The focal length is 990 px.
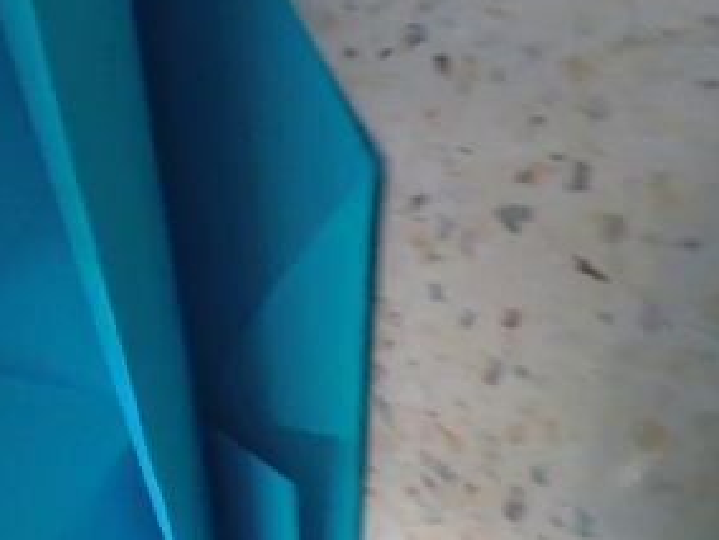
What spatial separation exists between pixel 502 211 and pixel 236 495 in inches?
2.37

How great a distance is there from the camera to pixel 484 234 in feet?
0.390

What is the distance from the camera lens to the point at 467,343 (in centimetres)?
12.1

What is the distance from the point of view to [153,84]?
0.157 metres

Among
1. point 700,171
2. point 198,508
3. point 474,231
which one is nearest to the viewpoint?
point 700,171

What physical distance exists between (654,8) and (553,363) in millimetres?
39

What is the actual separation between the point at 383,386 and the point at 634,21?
0.055 metres

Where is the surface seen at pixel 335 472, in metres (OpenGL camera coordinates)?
(-0.003, -0.028, -0.136)

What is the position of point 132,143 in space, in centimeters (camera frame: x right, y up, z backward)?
(-3.1, 1.7, -14.1)

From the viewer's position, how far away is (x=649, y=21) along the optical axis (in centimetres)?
10.3

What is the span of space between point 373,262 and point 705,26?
0.052 metres

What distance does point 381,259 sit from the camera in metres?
0.131

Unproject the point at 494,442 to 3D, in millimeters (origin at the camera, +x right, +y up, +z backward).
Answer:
(16, -21, -118)

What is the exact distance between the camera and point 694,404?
10.0 centimetres

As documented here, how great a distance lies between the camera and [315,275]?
0.447 feet

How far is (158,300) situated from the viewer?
0.144 meters

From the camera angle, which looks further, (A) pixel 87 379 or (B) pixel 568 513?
(A) pixel 87 379

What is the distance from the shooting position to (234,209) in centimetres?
14.7

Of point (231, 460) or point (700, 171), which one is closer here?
point (700, 171)

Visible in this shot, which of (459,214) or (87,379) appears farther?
(87,379)

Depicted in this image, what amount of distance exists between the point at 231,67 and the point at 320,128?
0.020 meters

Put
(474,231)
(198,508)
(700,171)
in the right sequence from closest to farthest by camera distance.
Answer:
1. (700,171)
2. (474,231)
3. (198,508)

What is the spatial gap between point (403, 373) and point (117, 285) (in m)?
0.040
